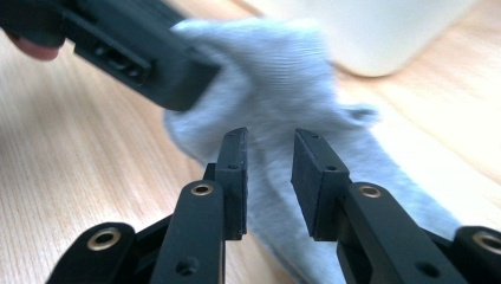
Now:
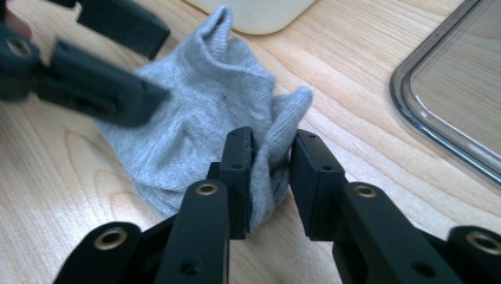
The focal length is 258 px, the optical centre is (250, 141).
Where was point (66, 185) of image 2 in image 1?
hidden
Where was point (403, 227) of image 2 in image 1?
on the gripper
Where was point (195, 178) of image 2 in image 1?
hidden
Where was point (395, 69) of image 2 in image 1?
out of view
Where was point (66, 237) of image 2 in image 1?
hidden
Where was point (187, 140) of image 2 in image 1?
hidden
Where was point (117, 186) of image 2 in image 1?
hidden
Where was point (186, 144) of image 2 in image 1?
hidden
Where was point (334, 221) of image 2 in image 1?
on the gripper
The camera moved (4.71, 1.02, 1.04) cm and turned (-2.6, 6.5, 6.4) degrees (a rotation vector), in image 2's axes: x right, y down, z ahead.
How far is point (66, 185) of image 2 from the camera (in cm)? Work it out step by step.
Same point in image 1: hidden, so can't triangulate
Estimated depth ~ 11.8 cm
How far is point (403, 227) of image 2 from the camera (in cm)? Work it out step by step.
Same point in image 1: it moves with the camera, so can't triangulate
Estimated depth ~ 5.4 cm
